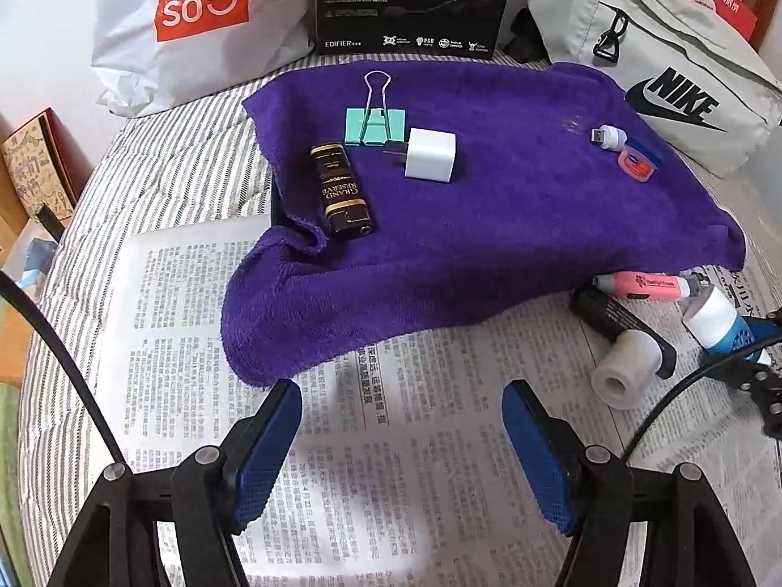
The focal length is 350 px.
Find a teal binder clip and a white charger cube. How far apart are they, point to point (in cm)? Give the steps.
Teal binder clip: at (375, 119), depth ≈ 22.0 cm
White charger cube: at (432, 155), depth ≈ 19.3 cm
Difference across the image ≈ 5.3 cm
Depth difference = 22.0 − 19.3 = 2.7 cm
Straight-line distance = √(difference across the image² + depth difference²) = √(5.3² + 2.7²) = 5.9 cm
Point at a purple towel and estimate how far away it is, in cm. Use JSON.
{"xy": [493, 219], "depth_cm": 20.0}
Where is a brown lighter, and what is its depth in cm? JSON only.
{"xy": [343, 190], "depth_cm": 19.0}
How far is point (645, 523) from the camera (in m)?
0.114
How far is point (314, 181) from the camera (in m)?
0.201
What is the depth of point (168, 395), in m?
0.136
